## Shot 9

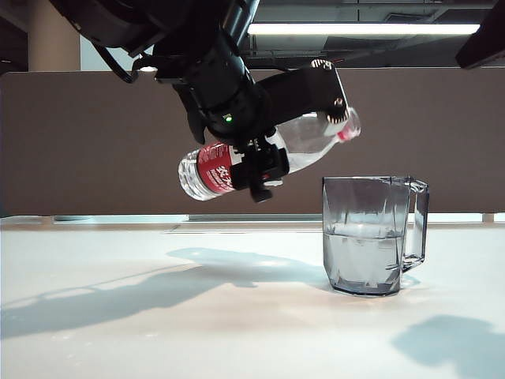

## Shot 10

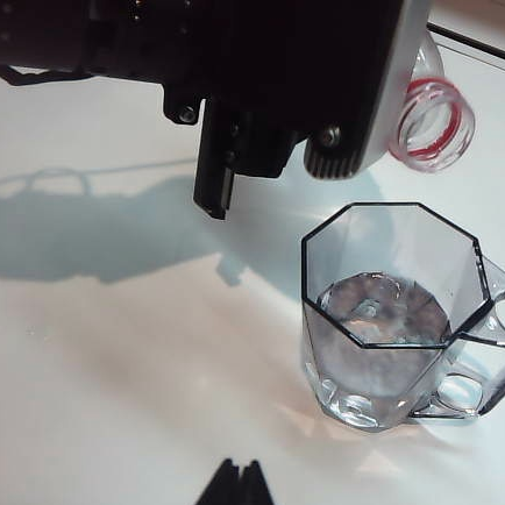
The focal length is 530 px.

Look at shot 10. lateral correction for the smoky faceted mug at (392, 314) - Right
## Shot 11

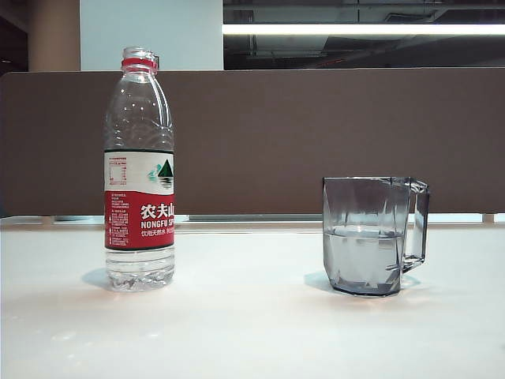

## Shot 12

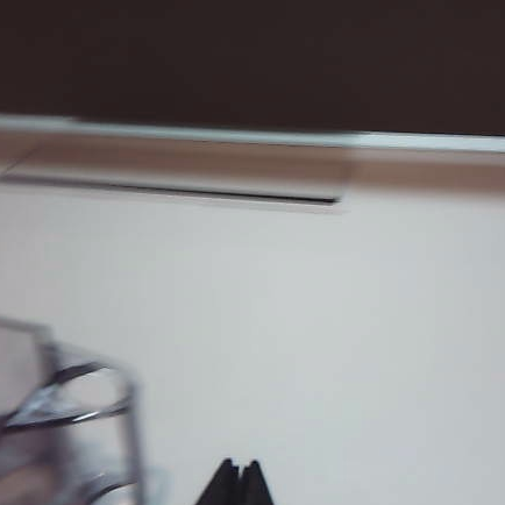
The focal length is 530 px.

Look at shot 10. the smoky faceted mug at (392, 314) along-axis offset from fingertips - 18.5 centimetres
